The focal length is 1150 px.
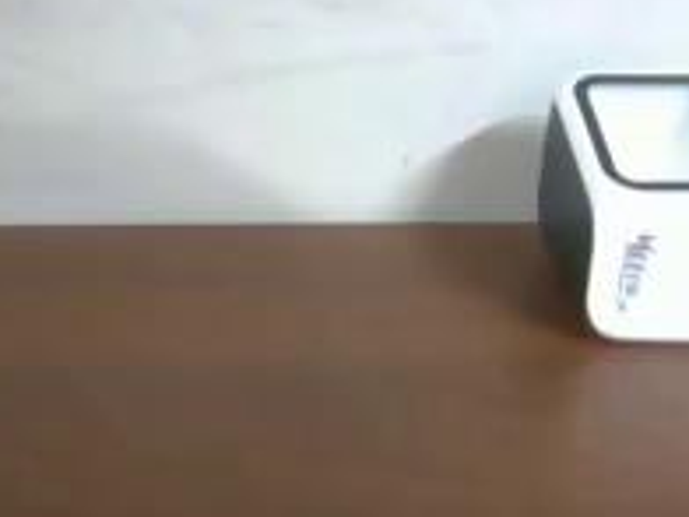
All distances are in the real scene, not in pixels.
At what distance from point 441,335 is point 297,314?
2.61 inches

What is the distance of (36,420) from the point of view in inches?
17.34

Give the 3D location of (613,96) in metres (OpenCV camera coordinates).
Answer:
(0.123, -0.074, 0.583)

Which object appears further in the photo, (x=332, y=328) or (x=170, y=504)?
(x=332, y=328)

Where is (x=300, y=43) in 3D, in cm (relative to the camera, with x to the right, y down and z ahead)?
(-2.5, -10.8, 60.4)

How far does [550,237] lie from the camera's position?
0.60m

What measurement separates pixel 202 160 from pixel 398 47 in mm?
116

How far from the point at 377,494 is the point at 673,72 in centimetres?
32.7

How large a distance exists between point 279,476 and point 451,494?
0.06 metres

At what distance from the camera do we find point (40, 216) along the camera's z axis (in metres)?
0.62

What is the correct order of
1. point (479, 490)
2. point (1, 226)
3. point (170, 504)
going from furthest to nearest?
1. point (1, 226)
2. point (479, 490)
3. point (170, 504)

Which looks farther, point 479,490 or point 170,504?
point 479,490

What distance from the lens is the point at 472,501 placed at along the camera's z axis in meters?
0.42

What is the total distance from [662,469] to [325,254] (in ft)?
0.71

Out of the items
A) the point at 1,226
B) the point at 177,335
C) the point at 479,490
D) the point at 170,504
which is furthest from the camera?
the point at 1,226

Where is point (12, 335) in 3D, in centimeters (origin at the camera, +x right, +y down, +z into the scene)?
(-15.1, 3.4, 50.2)

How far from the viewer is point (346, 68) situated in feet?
2.02

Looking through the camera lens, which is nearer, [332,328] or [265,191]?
[332,328]

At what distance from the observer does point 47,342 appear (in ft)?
1.63

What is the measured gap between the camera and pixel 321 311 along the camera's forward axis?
1.799ft

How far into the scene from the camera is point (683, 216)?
52.3cm

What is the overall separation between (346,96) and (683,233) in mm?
188

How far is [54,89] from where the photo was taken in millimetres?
592
